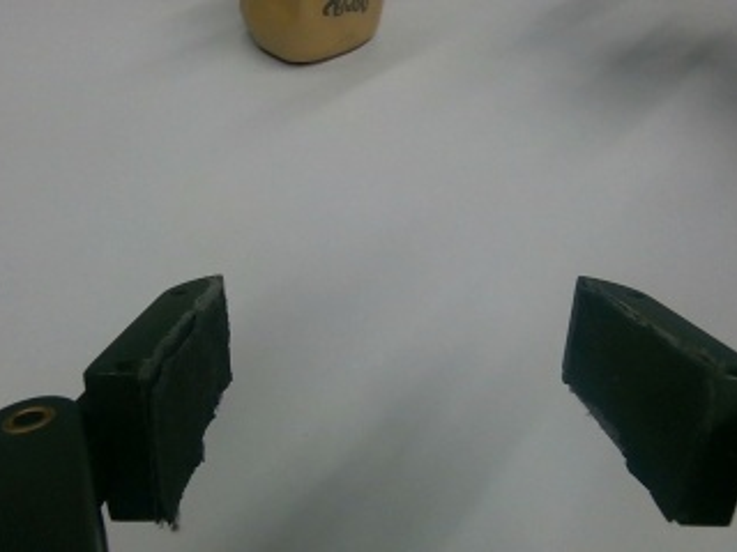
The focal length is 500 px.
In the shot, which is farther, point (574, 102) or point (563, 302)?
point (574, 102)

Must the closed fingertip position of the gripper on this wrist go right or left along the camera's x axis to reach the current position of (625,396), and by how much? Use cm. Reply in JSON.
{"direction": "right", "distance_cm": 3.7}

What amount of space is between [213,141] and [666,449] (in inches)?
9.06

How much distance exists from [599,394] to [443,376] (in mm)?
102

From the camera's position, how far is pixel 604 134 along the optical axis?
28.3cm

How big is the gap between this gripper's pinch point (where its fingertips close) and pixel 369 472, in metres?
0.080

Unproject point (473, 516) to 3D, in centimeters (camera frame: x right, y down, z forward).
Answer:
(3.4, 7.9, 16.3)

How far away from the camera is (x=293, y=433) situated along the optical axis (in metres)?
0.172

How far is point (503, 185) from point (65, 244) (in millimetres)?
202

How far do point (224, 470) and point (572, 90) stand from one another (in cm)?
28.3

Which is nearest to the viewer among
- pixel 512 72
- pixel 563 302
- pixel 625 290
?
pixel 625 290

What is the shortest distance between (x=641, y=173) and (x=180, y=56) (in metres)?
0.263

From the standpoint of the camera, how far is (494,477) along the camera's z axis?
171mm

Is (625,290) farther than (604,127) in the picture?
No

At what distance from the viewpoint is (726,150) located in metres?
0.287

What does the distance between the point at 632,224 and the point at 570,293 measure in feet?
0.194

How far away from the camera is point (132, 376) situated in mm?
65

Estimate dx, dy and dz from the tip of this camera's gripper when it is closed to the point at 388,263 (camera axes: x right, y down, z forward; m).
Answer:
(0.002, -0.013, 0.103)

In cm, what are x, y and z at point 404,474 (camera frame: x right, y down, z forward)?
(1.2, 6.7, 16.8)

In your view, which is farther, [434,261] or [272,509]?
[434,261]

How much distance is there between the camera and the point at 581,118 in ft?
0.949

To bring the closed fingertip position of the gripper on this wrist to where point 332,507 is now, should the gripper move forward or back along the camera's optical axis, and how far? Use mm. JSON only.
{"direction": "forward", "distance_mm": 46}

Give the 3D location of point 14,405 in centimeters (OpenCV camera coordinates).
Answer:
(-4.9, 1.8, 6.7)

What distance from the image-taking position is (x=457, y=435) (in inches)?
7.00

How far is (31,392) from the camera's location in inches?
6.65

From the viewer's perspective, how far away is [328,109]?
27.0 centimetres

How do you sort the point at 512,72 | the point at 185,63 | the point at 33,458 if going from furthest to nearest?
the point at 512,72 → the point at 185,63 → the point at 33,458
